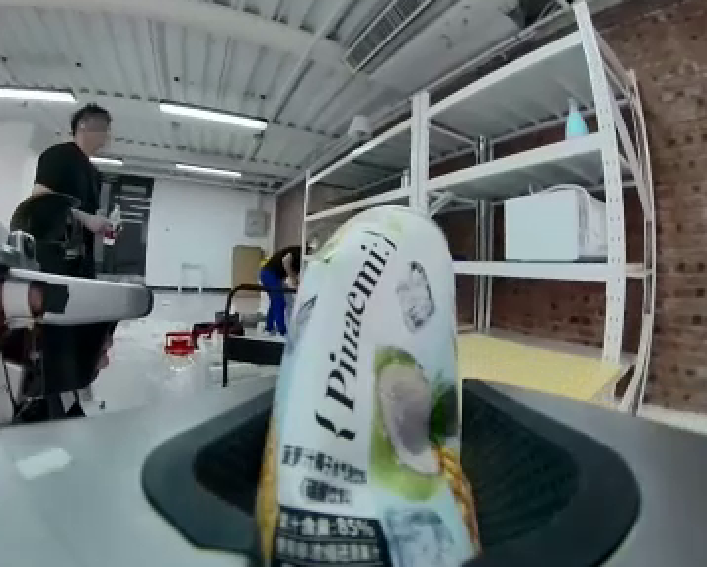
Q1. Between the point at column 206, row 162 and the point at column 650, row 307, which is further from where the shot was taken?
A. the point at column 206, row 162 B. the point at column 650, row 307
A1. A

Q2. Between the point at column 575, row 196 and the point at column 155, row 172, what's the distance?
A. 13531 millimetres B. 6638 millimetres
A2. B

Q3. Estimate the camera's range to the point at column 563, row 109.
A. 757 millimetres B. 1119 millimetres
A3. B

